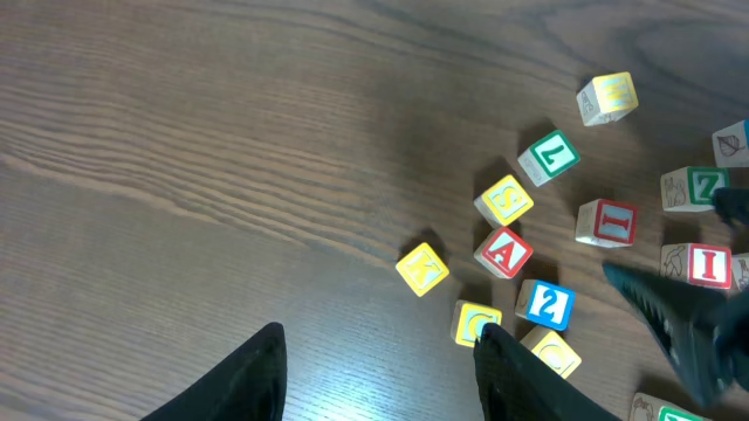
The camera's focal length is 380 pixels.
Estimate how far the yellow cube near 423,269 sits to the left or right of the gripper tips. Just about 3.5 centimeters right.
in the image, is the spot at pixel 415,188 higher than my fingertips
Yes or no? Yes.
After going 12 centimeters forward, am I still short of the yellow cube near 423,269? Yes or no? yes
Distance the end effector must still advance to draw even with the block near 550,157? 21.2 centimeters in the pointing direction.
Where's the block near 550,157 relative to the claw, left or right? From what I can see, right.
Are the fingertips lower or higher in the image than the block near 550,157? In the image, the fingertips appear lower than the block near 550,157.
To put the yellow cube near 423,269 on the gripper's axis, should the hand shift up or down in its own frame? It's down.
